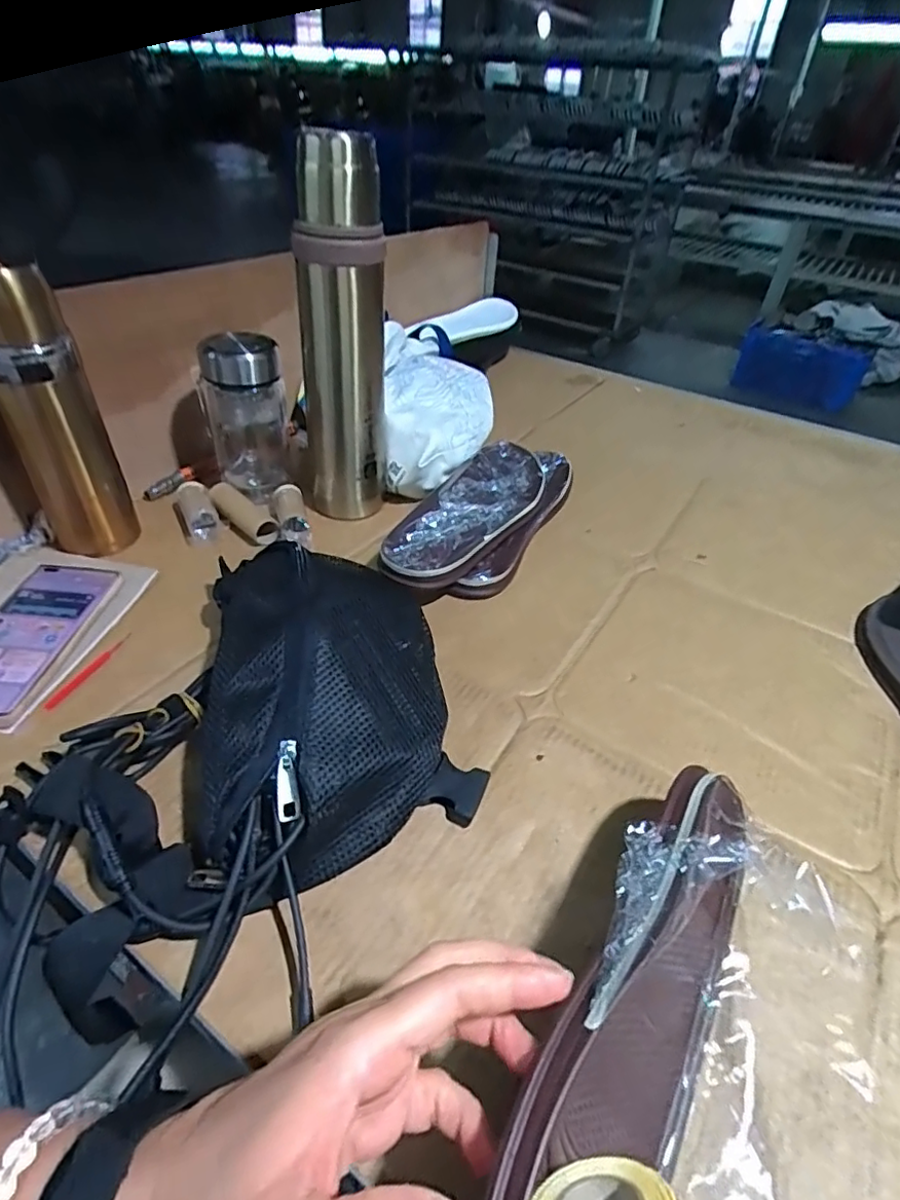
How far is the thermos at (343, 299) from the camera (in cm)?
55.9
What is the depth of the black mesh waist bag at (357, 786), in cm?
39.4
